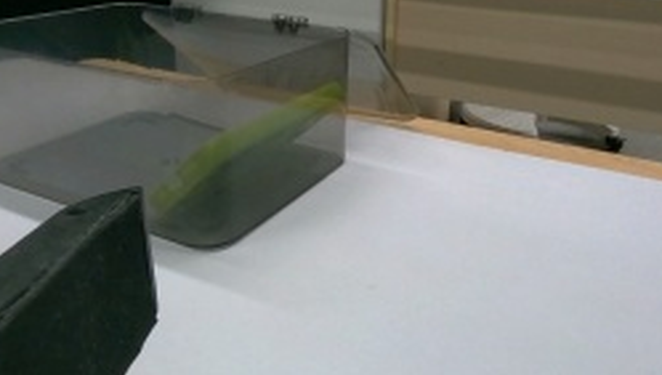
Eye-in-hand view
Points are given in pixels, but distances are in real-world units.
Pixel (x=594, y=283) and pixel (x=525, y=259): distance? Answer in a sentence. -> Pixel (x=525, y=259) lies at a distance from pixel (x=594, y=283) of about 3.8 cm.
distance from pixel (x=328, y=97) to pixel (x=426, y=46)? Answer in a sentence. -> The distance separating pixel (x=328, y=97) and pixel (x=426, y=46) is roughly 121.6 cm.
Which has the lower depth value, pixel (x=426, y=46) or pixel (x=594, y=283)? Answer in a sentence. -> For pixel (x=426, y=46) versus pixel (x=594, y=283), closer to the camera is pixel (x=594, y=283).
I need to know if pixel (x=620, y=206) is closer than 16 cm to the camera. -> No
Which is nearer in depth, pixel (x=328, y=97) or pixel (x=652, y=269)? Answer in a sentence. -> Of pixel (x=328, y=97) and pixel (x=652, y=269), nearest the camera position is pixel (x=652, y=269).
